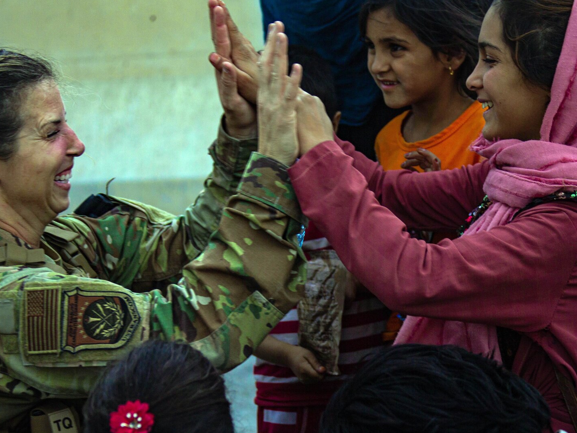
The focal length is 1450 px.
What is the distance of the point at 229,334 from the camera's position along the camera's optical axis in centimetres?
305

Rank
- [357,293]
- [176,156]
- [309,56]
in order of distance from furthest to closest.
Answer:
[176,156] → [309,56] → [357,293]

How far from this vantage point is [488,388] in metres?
2.57

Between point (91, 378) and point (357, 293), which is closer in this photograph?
point (91, 378)

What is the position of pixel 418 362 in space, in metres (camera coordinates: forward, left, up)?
(2.65, -0.24, -0.27)

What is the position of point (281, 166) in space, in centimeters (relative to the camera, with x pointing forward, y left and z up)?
(319, 2, 11)

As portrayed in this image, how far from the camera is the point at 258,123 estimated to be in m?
3.67

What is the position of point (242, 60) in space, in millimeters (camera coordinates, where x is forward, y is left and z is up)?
(3683, 118, 395)

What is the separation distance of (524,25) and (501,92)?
186 millimetres

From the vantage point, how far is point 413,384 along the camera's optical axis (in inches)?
102

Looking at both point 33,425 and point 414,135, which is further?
point 414,135

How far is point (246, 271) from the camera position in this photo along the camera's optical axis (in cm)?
307

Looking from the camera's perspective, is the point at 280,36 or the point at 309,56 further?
the point at 309,56

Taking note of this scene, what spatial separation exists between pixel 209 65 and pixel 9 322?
1015 centimetres

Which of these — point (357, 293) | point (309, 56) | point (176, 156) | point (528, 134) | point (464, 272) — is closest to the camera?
point (464, 272)

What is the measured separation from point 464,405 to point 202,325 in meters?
0.74

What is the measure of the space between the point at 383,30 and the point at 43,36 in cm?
934

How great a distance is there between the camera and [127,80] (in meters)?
13.4

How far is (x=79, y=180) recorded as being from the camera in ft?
42.7

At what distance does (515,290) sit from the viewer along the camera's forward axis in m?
2.92

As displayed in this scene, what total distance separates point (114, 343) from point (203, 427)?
1.60ft

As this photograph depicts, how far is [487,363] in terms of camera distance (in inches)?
108

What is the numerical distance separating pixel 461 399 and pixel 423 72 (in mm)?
2481
